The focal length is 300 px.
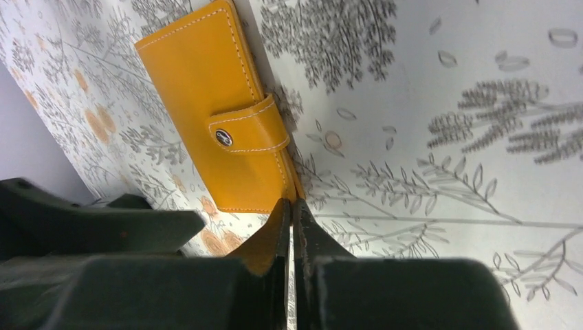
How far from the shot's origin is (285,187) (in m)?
0.143

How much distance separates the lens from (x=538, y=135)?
0.265 ft

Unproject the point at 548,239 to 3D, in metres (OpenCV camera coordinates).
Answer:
(0.080, 0.022, 0.093)

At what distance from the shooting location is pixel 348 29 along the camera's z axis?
0.323ft

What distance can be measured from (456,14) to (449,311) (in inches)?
3.11

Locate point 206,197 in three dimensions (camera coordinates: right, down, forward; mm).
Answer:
(-68, 23, 231)

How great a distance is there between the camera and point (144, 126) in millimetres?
236

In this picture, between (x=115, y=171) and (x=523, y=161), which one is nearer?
(x=523, y=161)

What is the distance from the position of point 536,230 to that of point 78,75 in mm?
345

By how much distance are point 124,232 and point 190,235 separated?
39mm

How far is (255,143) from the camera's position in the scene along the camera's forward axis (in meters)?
0.133

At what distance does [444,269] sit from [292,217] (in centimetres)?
9.0

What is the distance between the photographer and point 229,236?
0.240 meters

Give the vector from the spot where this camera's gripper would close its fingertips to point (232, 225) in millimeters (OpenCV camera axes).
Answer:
(-47, 25, 78)

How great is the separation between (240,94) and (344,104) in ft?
0.150

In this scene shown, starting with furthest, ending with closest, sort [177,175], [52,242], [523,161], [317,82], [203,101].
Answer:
1. [177,175]
2. [52,242]
3. [203,101]
4. [317,82]
5. [523,161]

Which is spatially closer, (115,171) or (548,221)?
(548,221)

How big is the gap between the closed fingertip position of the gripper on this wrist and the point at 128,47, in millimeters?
149

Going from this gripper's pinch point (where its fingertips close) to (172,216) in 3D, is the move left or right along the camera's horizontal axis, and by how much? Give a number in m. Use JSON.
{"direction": "left", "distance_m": 0.076}

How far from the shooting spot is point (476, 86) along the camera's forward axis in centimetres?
8.4

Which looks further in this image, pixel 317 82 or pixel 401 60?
pixel 317 82

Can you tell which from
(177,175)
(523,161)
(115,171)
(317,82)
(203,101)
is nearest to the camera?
(523,161)

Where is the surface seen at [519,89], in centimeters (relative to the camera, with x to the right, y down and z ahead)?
(6.0, -2.1, 7.8)

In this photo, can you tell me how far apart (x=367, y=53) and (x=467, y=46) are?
30mm

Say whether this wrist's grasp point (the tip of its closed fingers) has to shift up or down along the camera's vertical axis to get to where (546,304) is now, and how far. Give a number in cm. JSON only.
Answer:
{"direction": "down", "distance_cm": 3.0}

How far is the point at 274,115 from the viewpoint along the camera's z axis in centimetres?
12.8

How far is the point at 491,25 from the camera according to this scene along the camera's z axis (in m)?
0.075
